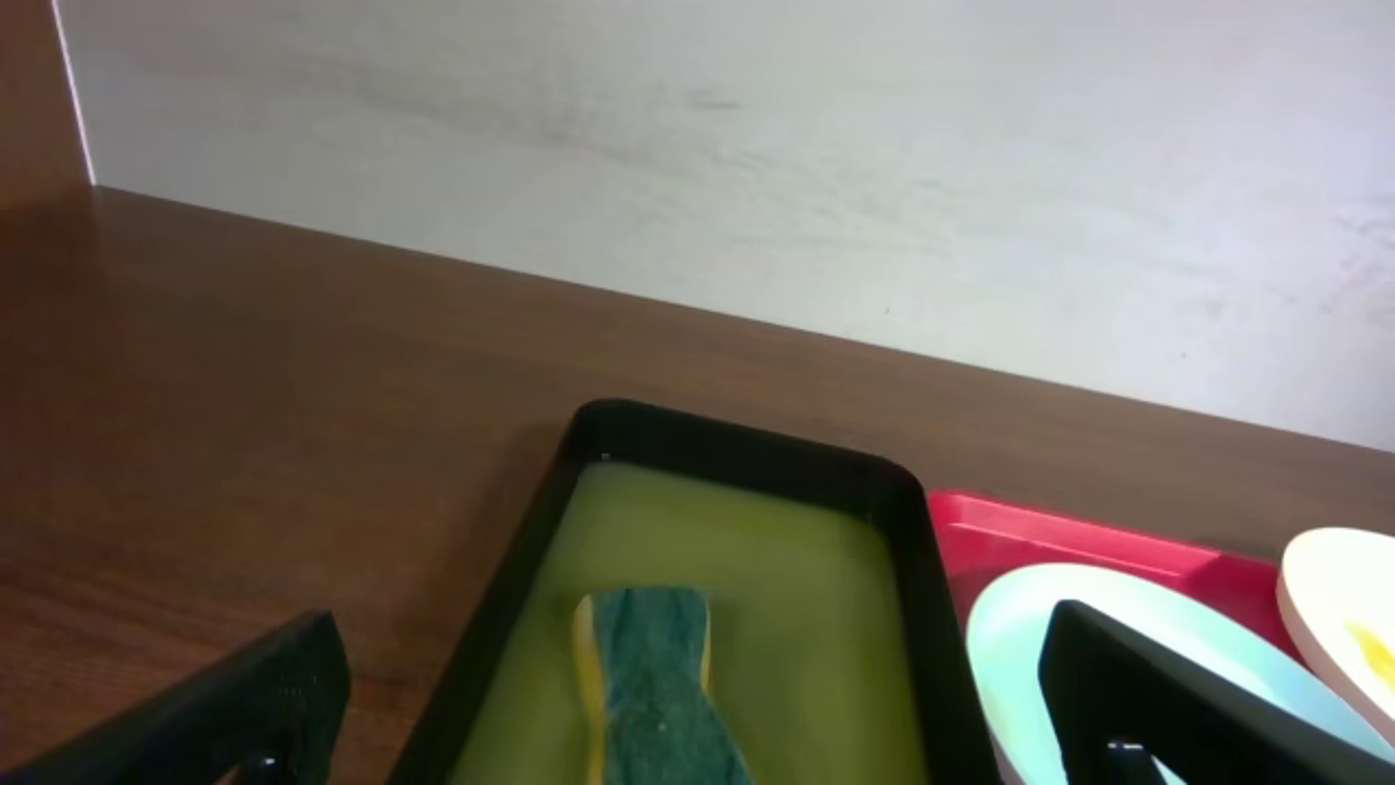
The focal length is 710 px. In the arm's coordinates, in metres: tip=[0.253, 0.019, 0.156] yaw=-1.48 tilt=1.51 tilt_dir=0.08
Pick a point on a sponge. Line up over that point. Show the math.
Sponge: at (654, 687)
Where the gripper would land: below the image
Gap right in the image ≈ 0.013 m
Gap up in the image ≈ 0.108 m
Image right, in the arm's axes = (cos(yaw), sin(yaw)) = (cos(-1.48), sin(-1.48)) = (0.091, -0.996)
Image up, in the arm's axes = (-sin(yaw), cos(yaw)) = (0.996, 0.091)
Move = gap right × image right + gap up × image up = 0.013 × (0.091, -0.996) + 0.108 × (0.996, 0.091) = (0.109, -0.003) m
Target = tip + move = (0.253, 0.019) + (0.109, -0.003) = (0.362, 0.016) m
Distance to move = √(0.109² + (-0.003)²) = 0.109 m
Already lined up (within 0.02 m)? 0.109 ≥ 0.02, so no
